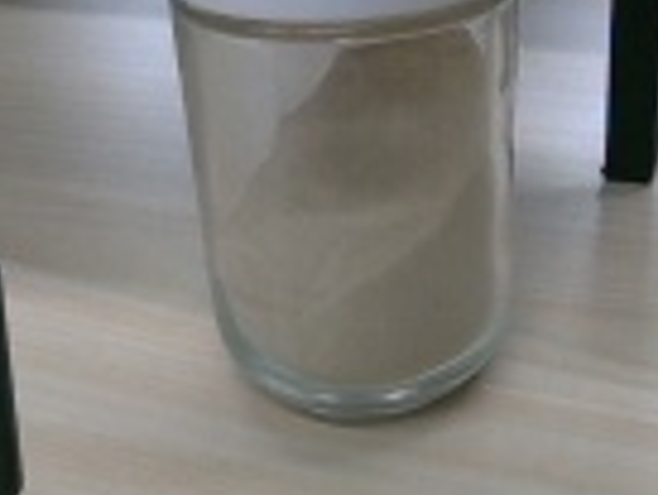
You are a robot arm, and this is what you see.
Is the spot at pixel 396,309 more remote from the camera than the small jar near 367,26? yes
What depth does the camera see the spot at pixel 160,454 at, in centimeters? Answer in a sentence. Looking through the camera, the spot at pixel 160,454 is about 23.5 centimeters away.
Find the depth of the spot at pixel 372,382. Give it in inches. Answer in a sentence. Looking through the camera, the spot at pixel 372,382 is about 9.3 inches away.
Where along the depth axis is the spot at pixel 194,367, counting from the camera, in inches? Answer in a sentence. The camera is separated from the spot at pixel 194,367 by 10.4 inches.
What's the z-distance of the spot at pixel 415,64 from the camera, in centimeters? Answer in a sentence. Relative to the camera, the spot at pixel 415,64 sits at a depth of 20.3 centimeters.
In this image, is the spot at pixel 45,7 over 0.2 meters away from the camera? yes
